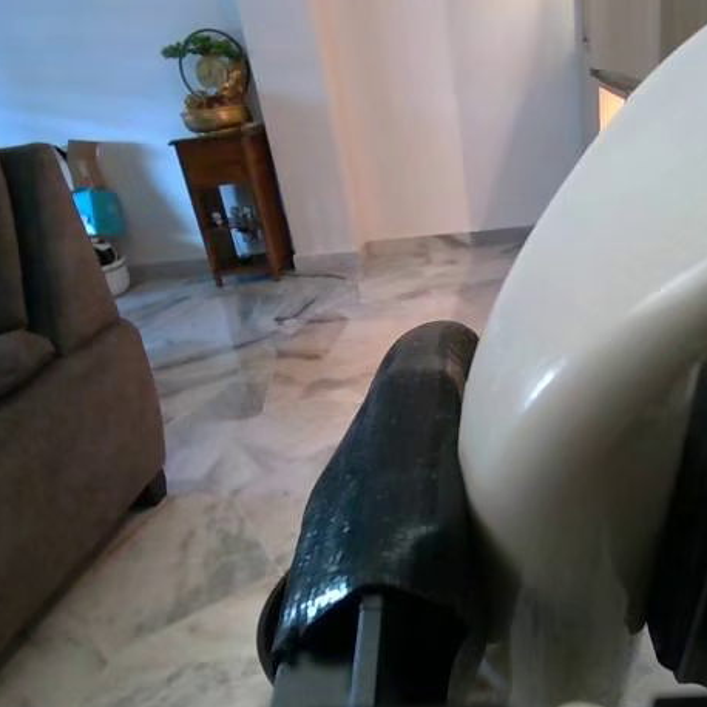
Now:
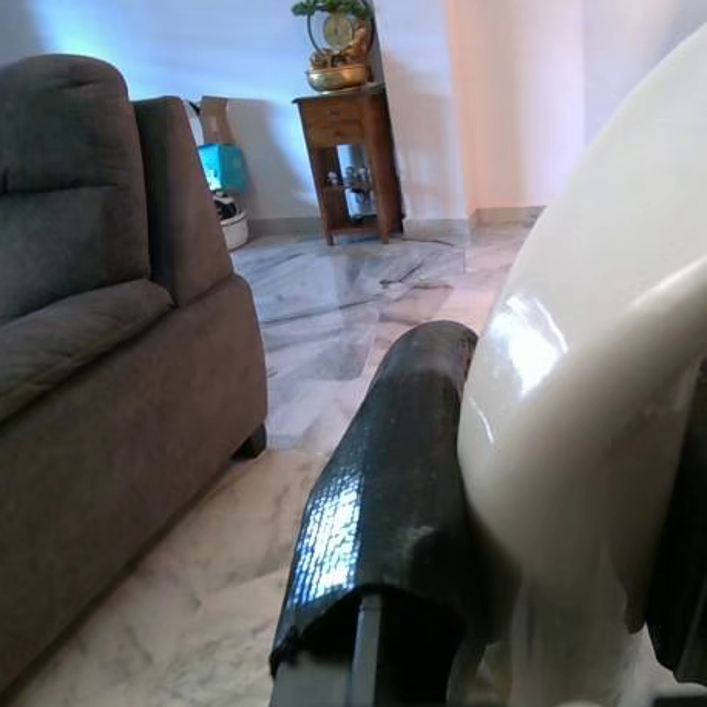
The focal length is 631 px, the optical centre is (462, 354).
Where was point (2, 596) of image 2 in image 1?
out of view
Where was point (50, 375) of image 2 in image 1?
out of view
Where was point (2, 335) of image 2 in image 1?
out of view
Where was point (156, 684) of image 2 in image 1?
out of view
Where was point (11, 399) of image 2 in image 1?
out of view
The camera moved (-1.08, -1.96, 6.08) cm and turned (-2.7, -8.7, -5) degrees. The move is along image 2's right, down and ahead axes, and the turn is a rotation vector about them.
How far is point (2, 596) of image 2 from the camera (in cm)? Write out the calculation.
Same point in image 1: out of view, so can't triangulate
Depth by eye ≈ 87.2 cm
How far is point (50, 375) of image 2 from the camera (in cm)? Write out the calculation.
Same point in image 1: out of view, so can't triangulate
Depth by eye ≈ 91.7 cm
